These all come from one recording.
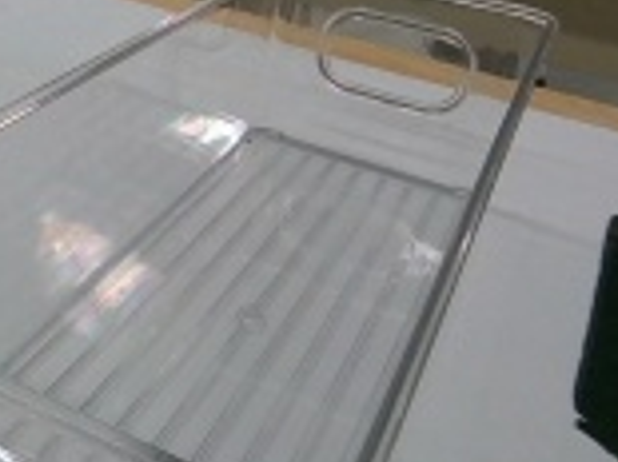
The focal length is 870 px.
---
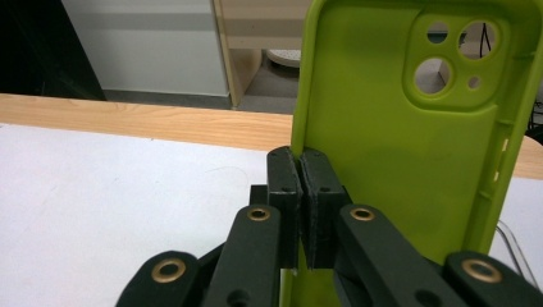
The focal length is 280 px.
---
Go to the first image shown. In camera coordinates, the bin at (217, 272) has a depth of 27cm.
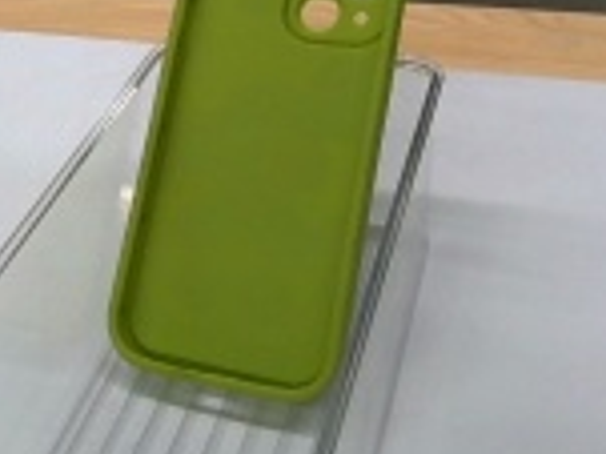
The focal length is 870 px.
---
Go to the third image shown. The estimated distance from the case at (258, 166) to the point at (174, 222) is 3cm.
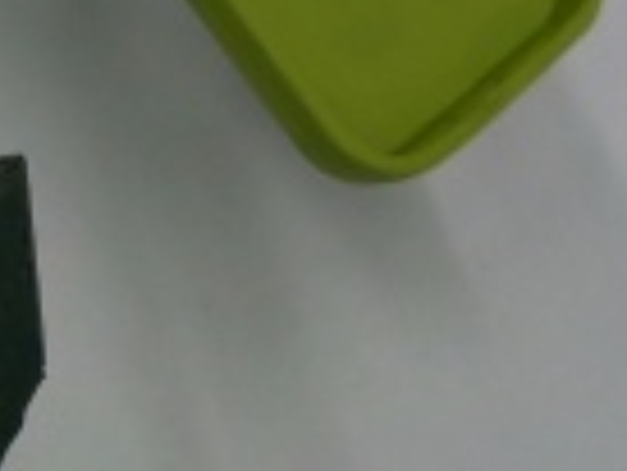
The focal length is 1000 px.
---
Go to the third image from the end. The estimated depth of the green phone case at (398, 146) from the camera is 11cm.
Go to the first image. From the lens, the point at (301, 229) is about 31cm away.
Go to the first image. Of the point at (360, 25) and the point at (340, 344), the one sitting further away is the point at (360, 25).
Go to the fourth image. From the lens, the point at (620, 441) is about 23cm away.
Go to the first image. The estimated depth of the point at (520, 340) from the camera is 28cm.
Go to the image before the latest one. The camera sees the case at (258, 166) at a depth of 28cm.
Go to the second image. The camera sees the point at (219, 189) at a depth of 24cm.
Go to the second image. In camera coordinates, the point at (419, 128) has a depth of 11cm.
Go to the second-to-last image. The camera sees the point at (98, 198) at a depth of 27cm.
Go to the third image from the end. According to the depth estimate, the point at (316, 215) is 7cm from the camera.
